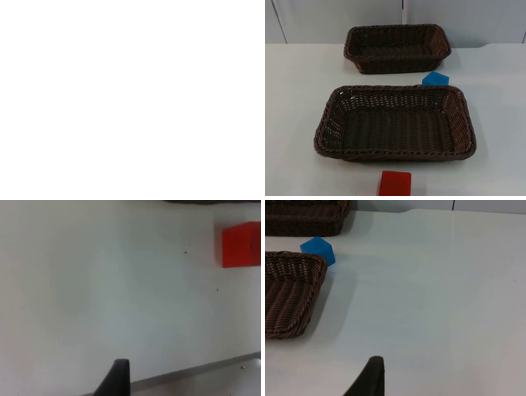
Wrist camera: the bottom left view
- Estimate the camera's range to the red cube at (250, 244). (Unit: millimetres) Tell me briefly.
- Seen from the camera, the red cube at (250, 244) lies at a depth of 314 mm.
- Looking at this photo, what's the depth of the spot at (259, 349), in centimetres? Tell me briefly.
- The spot at (259, 349) sits 38.1 cm from the camera.
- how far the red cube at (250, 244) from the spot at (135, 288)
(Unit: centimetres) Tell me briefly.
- The distance separating the red cube at (250, 244) and the spot at (135, 288) is roughly 14.1 cm.
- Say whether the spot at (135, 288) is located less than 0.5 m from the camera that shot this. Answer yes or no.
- Yes
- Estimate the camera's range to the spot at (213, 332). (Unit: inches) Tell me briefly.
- The z-distance from the camera to the spot at (213, 332) is 14.1 in.
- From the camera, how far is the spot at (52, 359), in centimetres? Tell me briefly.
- The spot at (52, 359) is at a depth of 29.6 cm.
